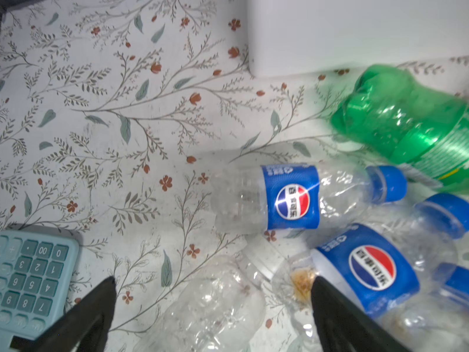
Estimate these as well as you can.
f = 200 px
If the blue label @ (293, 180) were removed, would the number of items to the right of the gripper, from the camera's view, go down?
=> yes
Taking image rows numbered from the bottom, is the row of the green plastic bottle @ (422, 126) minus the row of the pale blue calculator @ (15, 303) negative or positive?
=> positive
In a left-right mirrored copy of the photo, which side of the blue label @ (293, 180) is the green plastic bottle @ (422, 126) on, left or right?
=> left
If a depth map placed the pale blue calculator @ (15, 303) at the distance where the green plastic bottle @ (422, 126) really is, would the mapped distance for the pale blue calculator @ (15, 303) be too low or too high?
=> too low
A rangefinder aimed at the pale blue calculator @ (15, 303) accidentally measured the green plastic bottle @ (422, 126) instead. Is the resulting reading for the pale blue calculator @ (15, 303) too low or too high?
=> too low
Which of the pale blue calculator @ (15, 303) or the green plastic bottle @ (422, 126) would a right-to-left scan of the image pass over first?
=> the green plastic bottle
